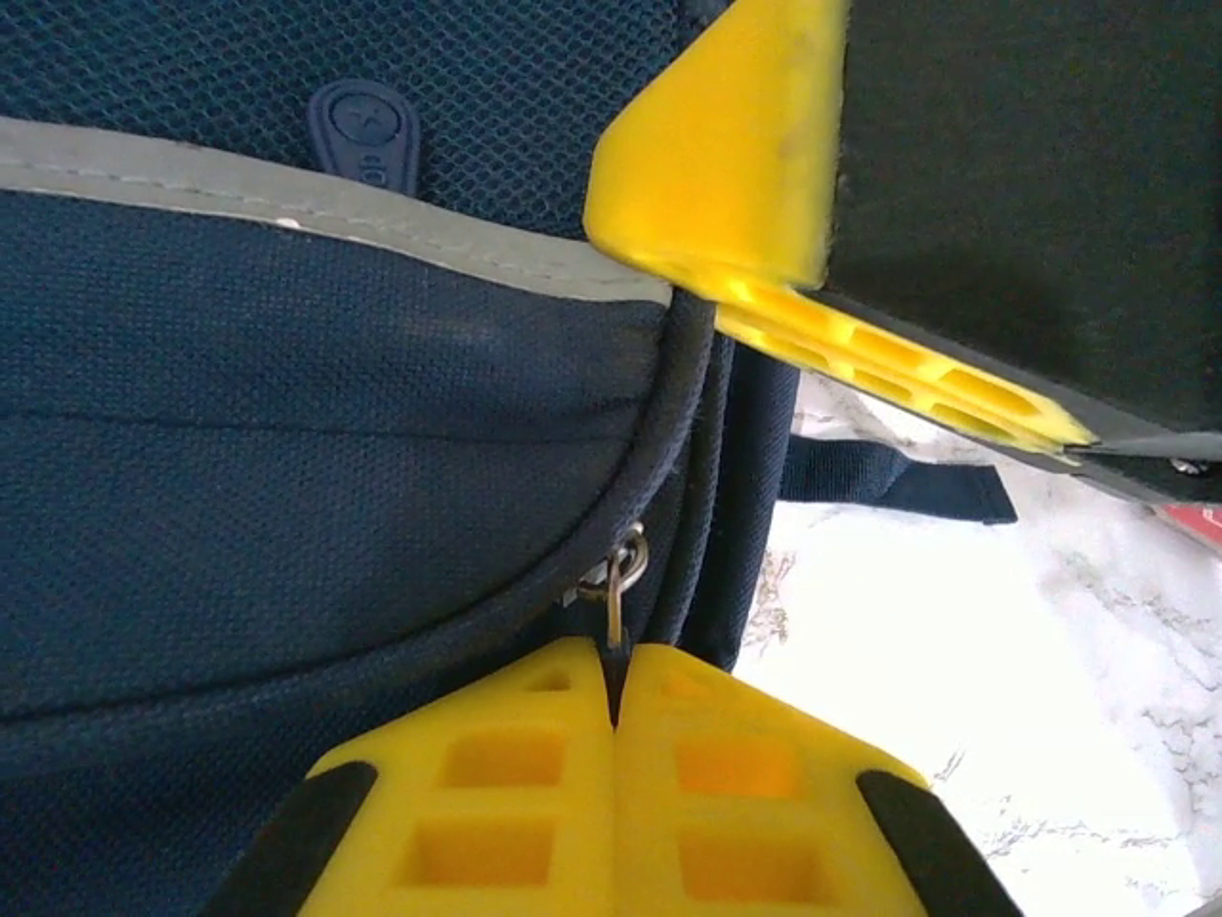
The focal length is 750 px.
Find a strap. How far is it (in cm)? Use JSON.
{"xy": [863, 472], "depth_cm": 25.6}
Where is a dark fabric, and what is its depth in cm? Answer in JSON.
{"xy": [516, 85], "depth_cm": 9.4}
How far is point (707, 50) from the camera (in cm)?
7.8
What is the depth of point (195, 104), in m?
0.080
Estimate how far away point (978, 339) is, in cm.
6.3
